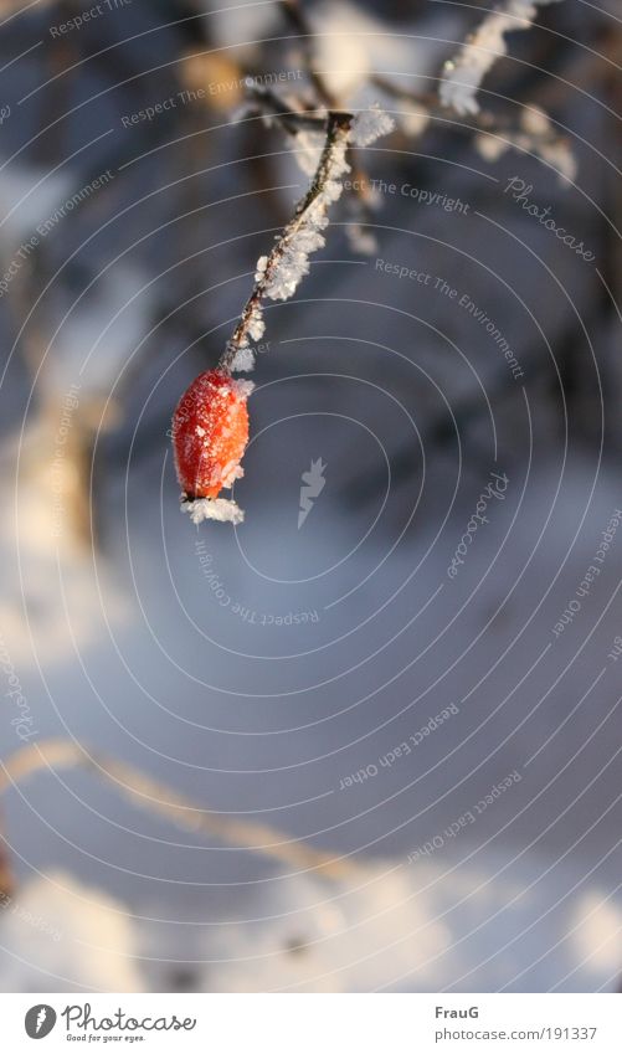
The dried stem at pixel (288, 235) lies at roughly 17 centimeters from the camera.
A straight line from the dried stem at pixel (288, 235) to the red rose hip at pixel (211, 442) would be 3 centimeters long.
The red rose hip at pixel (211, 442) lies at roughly 17 centimeters from the camera.
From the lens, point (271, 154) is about 17 centimeters away.
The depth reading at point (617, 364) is 18 centimeters.
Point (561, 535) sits 18 centimeters from the camera.
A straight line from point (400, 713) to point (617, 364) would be 5 centimeters long.
